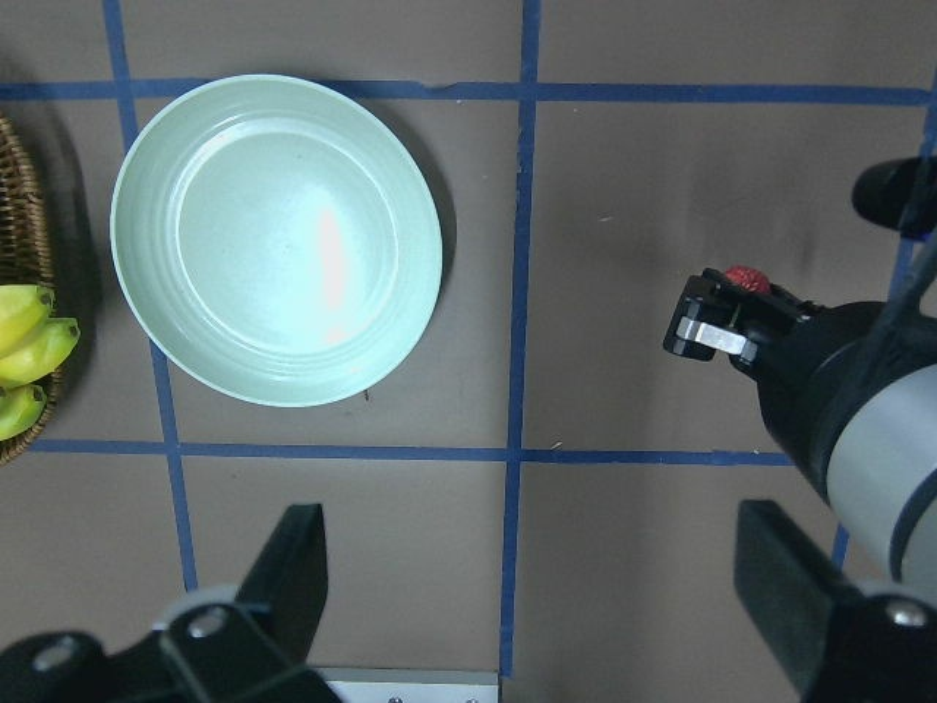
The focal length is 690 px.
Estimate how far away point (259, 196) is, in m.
0.413
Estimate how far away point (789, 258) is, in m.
0.425
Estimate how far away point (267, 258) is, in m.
0.424
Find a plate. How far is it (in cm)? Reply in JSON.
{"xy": [278, 245], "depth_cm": 42.2}
